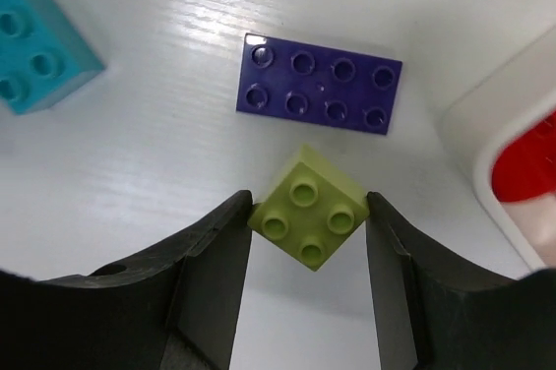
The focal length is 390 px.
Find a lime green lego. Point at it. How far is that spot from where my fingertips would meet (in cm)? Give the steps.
Where the fingertips would meet: at (308, 201), depth ≈ 14.9 cm
Lime green lego: at (316, 206), depth ≈ 13.3 cm
Ahead = object depth − fingertip depth = 13.3 − 14.9 = -1.6 cm
Right of the fingertips ≈ 0.3 cm
Down from the fingertips ≈ 0.0 cm
Straight-line distance = √(ahead² + right² + down²) = √((-1.6)² + 0.3² + 0.0²) = 1.6 cm
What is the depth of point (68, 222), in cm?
17.3
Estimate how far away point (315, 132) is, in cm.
16.8
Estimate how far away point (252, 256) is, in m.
0.182
